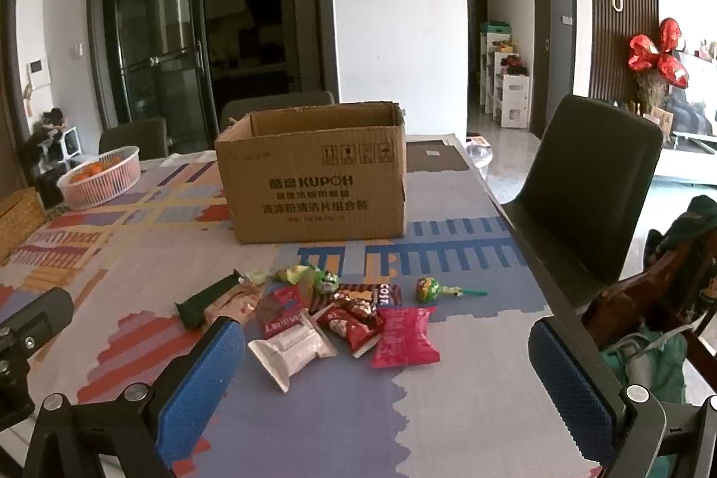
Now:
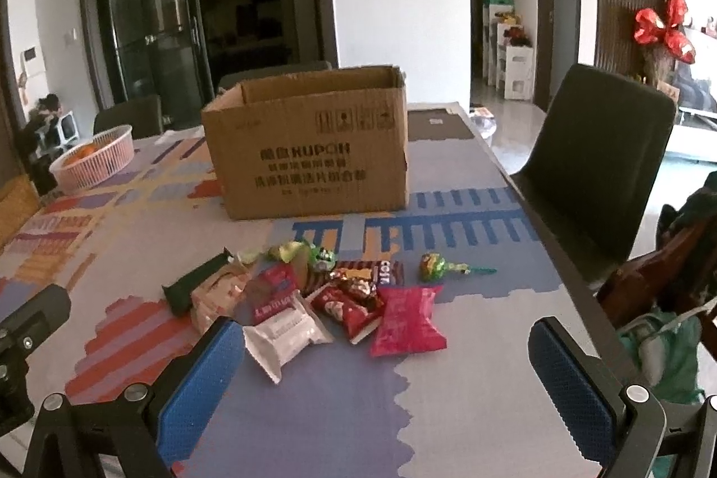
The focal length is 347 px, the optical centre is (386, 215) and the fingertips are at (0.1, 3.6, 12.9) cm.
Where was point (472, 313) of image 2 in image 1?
[464, 330]
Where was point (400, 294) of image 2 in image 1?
[398, 313]
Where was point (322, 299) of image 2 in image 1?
[327, 317]
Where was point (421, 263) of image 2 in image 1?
[418, 286]
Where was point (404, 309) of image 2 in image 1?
[402, 326]
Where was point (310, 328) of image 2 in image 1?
[317, 342]
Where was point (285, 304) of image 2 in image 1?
[293, 321]
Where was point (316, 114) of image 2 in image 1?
[322, 148]
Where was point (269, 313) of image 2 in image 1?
[279, 329]
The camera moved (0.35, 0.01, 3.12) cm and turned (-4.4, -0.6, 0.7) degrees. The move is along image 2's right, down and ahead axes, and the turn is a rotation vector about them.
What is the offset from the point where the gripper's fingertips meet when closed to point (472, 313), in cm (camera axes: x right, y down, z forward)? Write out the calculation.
Match in image 1: (464, 330)
Lens distortion: too large to triangulate
Depth by eye ≈ 27.7 cm
Right of the camera ≈ 7.2 cm
Down from the camera ≈ 8.2 cm
From the fingertips = (right, down, depth) - fingertips = (7.2, 8.2, 27.7) - (0.1, 3.6, 12.9) = (7.1, 4.6, 14.8) cm
Between the fingers? no
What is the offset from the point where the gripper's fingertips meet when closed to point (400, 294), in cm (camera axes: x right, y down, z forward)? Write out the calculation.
Match in image 1: (398, 313)
Lens distortion: too large to triangulate
Depth by eye ≈ 26.4 cm
Right of the camera = (x - centre x) · depth / focal length = (400 - 386) · 26.4 / 347 = 1.1 cm
Down from the camera = (y - centre y) · depth / focal length = (294 - 215) · 26.4 / 347 = 6.0 cm
From the fingertips = (right, down, depth) - fingertips = (1.1, 6.0, 26.4) - (0.1, 3.6, 12.9) = (1.0, 2.4, 13.5) cm
Between the fingers? no
